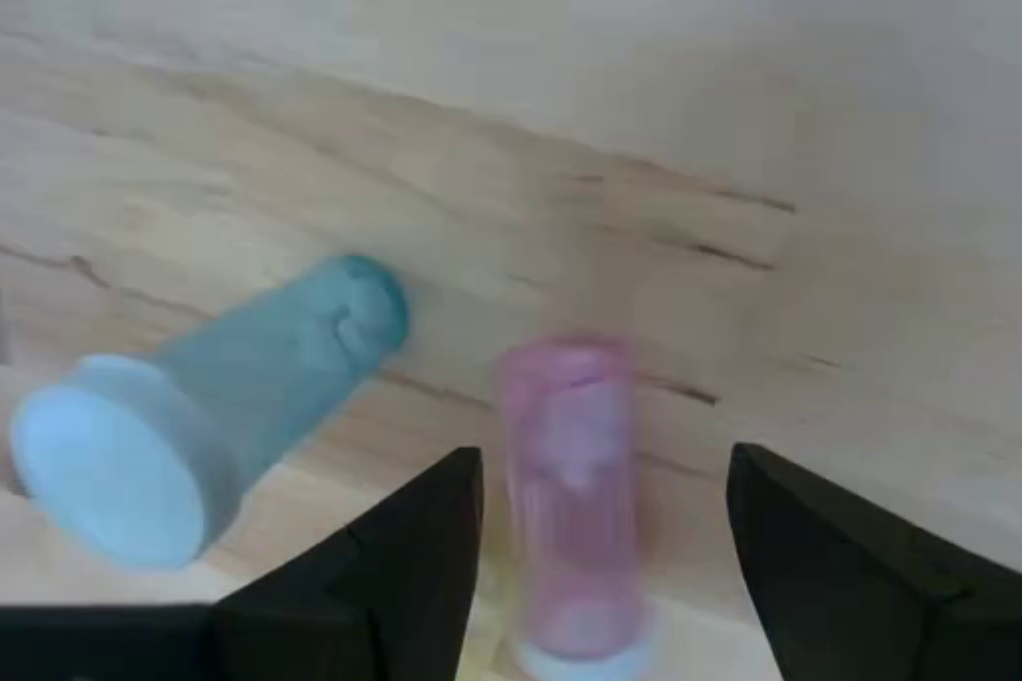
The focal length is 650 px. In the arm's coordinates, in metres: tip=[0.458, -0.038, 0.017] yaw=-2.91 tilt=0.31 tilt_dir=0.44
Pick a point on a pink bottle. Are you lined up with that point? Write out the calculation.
Pink bottle: pixel (581, 648)
Going straight down, the gripper lands at: (624, 444)
Error right in the picture ~ -0.005 m
Error up in the picture ~ -0.044 m
Picture right, in the arm's axes = (cos(yaw), sin(yaw)) = (cos(-2.91), sin(-2.91)) = (-0.973, -0.230)
Picture up, in the arm's axes = (-sin(yaw), cos(yaw)) = (0.230, -0.973)
Move = error right * picture right + error up * picture up = -0.005 * (-0.973, -0.230) + (-0.044) * (0.230, -0.973) = (-0.005, 0.044) m
Goal = tip + move = (0.458, -0.038) + (-0.005, 0.044) = (0.453, 0.006) m
Length of the move = sqrt((-0.005)**2 + 0.044**2) = 0.044 m
Lined up (within 0.02 m)? 0.044 >= 0.02, so no
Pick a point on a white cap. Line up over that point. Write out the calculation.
White cap: pixel (124, 460)
Going straight down, the gripper lands at: (624, 444)
Error right in the picture ~ -0.043 m
Error up in the picture ~ 0.024 m (measured in the arm's xy plane; from this camera angle, the point appears below the landing spot)
Picture right, in the arm's axes = (cos(yaw), sin(yaw)) = (cos(-2.91), sin(-2.91)) = (-0.973, -0.230)
Picture up, in the arm's axes = (-sin(yaw), cos(yaw)) = (0.230, -0.973)
Move = error right * picture right + error up * picture up = -0.043 * (-0.973, -0.230) + 0.024 * (0.230, -0.973) = (0.047, -0.013) m
Goal = tip + move = (0.458, -0.038) + (0.047, -0.013) = (0.505, -0.051) m
Length of the move = sqrt(0.047**2 + (-0.013)**2) = 0.049 m
Lined up before moving (within 0.02 m)? 0.049 >= 0.02, so no
